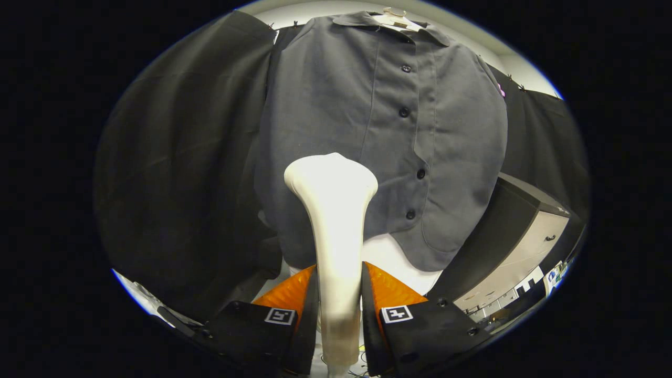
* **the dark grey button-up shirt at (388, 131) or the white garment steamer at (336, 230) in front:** the white garment steamer
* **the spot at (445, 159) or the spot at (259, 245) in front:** the spot at (445, 159)
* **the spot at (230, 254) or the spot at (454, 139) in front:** the spot at (454, 139)
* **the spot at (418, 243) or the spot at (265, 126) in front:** the spot at (265, 126)
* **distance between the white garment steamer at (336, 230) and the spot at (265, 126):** 23.0 cm
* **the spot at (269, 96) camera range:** 21.5 cm
